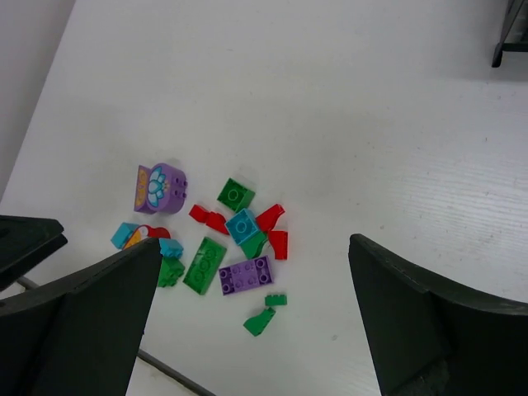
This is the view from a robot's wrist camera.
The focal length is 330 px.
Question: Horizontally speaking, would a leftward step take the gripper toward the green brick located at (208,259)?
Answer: Yep.

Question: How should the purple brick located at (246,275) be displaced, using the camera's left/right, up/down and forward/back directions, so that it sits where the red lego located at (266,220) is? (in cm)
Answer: 2.3 right / 6.1 up / 0.7 forward

